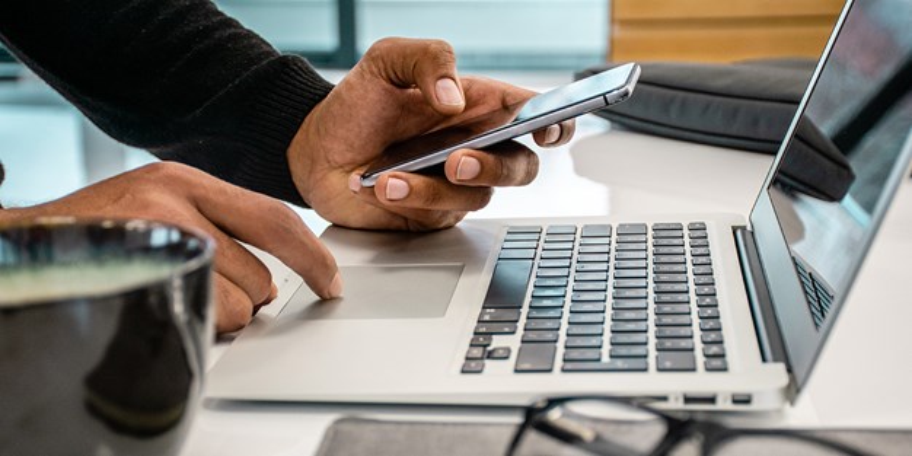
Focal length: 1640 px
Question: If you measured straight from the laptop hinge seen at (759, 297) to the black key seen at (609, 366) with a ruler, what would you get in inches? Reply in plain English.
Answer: Looks like 4.0 inches.

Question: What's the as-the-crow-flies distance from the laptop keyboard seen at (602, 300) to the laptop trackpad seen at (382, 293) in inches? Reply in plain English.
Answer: The distance is about 4.1 inches.

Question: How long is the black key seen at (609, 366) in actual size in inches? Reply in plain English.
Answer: close to 1.3 inches

